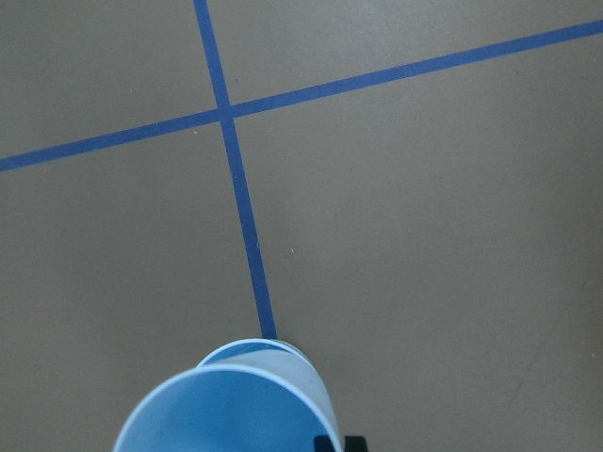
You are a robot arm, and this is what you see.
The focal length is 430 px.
Measured from the camera, the spot at pixel 8,190 is 32.4 cm away.
In the real scene, the spot at pixel 123,316 and the spot at pixel 191,364 are separated by 5.9 cm, point to point.
In camera coordinates, the spot at pixel 210,258 has a depth of 31.0 cm.
